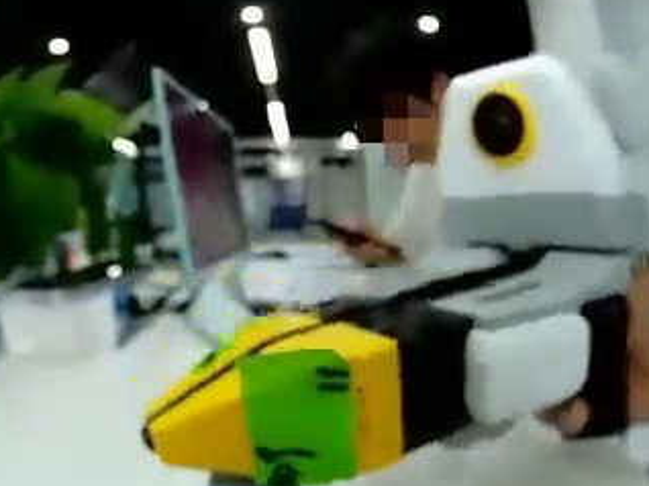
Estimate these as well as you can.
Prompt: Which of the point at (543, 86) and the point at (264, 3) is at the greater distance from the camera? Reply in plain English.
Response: Depth comparison of the point at (543, 86) and the point at (264, 3): the farther is the point at (264, 3).

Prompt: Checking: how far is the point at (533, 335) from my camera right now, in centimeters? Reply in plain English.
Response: From where the picture was taken, the point at (533, 335) is about 8.2 cm away.

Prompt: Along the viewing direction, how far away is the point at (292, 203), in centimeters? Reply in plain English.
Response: From the viewpoint of this photo, the point at (292, 203) is 594.9 cm away.

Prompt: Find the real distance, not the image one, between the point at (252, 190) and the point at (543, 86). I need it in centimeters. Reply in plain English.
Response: The real-world distance between the point at (252, 190) and the point at (543, 86) is approximately 586.0 cm.

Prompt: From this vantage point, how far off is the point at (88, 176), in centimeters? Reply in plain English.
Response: The point at (88, 176) has a depth from the camera of 36.0 cm.

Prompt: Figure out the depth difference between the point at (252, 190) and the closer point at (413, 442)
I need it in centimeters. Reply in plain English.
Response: The point at (252, 190) is more remote from the camera than the point at (413, 442) by 577.0 cm.

